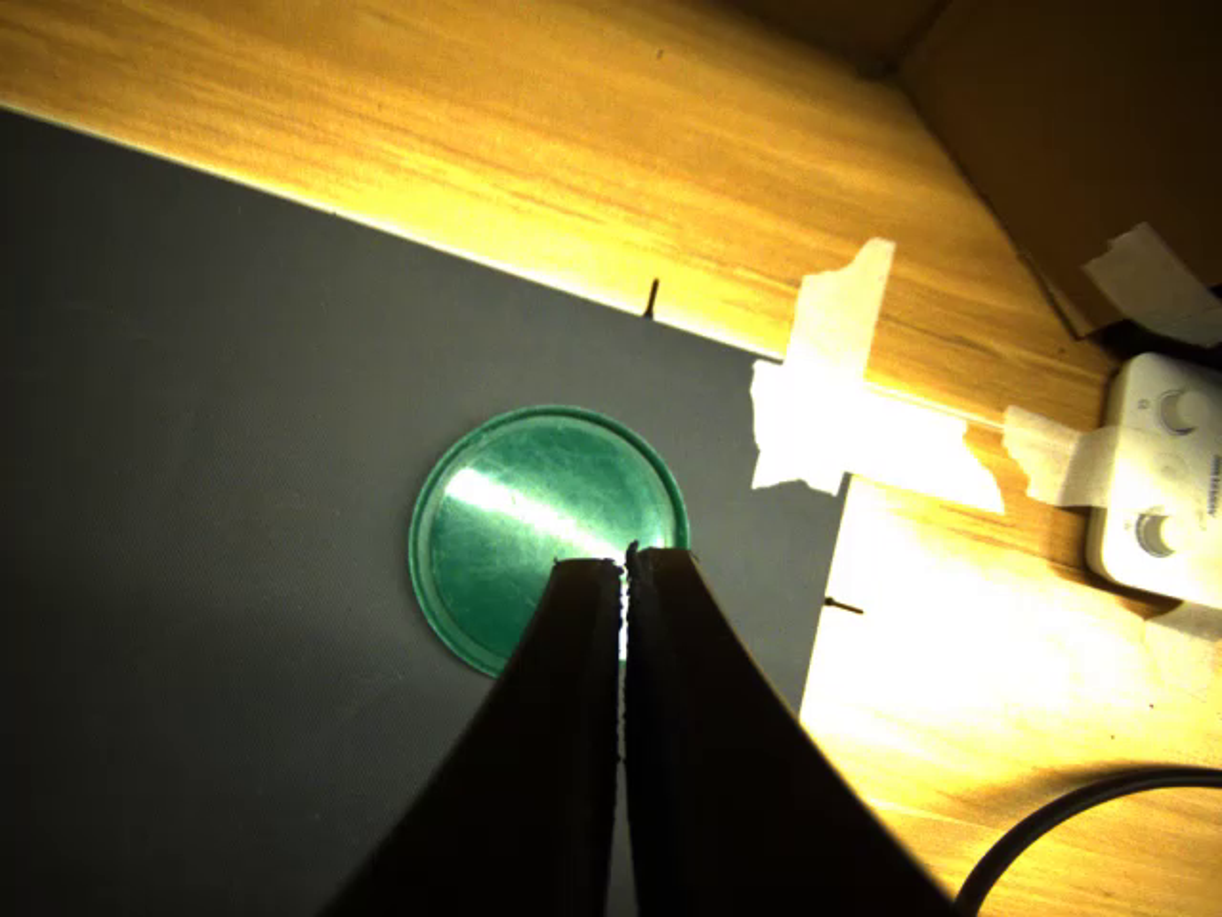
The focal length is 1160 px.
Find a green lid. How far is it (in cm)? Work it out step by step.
Location: (545, 486)
Opposite edges: (419, 596), (645, 444)
Apparent size = √((645 - 419)² + (596 - 444)²) = 272 px
Real size ≈ 6.6 cm
Depth = focal length × real size / apparent size = 1160 × 6.6 / 272 = 28.1 cm
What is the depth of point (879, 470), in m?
0.298
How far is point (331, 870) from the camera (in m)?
0.272
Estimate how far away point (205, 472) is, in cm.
27.3
